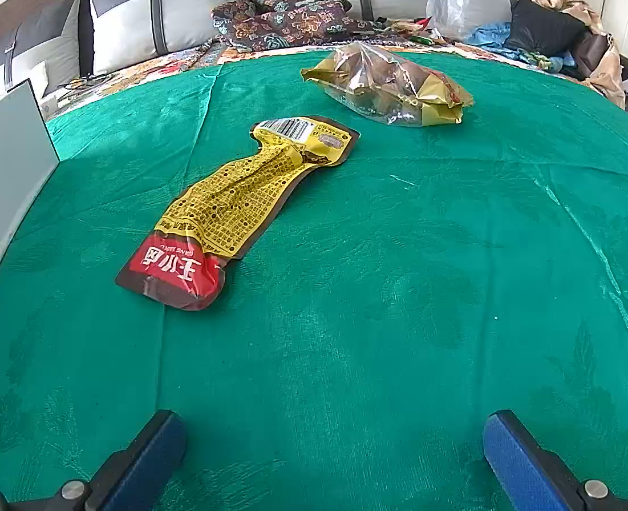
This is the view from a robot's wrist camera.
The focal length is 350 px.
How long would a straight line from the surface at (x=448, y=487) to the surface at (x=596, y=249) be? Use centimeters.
17.2cm
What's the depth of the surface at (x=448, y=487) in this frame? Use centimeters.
8.8cm
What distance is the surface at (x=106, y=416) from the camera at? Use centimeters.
11.0cm
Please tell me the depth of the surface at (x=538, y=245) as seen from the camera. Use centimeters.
16.5cm
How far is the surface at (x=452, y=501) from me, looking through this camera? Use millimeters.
84mm
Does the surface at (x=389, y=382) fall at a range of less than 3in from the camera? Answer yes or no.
no
